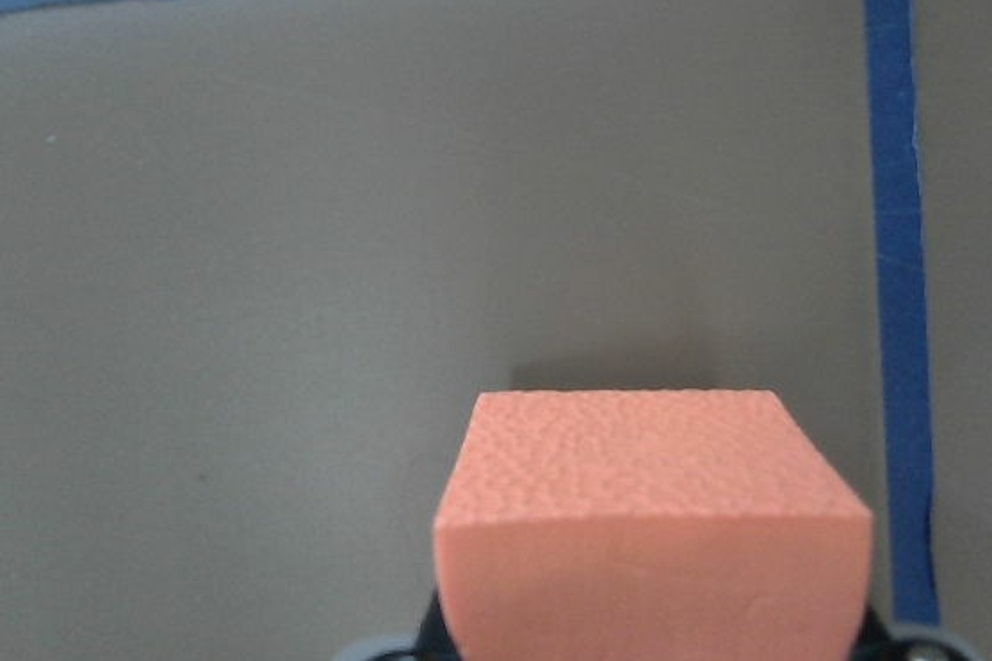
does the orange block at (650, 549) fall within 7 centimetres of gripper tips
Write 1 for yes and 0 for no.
1
